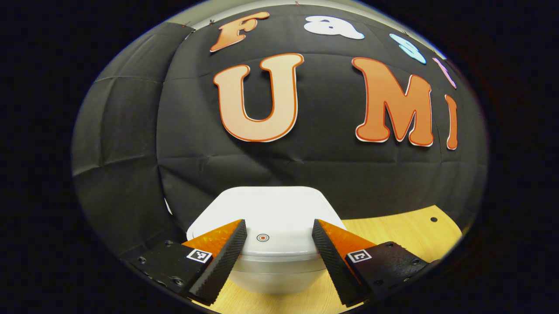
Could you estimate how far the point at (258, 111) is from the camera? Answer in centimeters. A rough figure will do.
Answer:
Close to 39 centimeters.
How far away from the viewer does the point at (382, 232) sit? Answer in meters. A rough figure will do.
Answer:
Close to 0.39 meters.
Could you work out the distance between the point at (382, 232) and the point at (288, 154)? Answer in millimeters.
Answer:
~552 millimeters
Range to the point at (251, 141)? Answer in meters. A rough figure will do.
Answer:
The point at (251, 141) sits about 0.43 meters away.
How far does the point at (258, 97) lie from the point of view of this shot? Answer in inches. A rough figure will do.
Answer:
Maybe 15 inches.
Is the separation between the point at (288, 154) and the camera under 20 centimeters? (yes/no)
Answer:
No
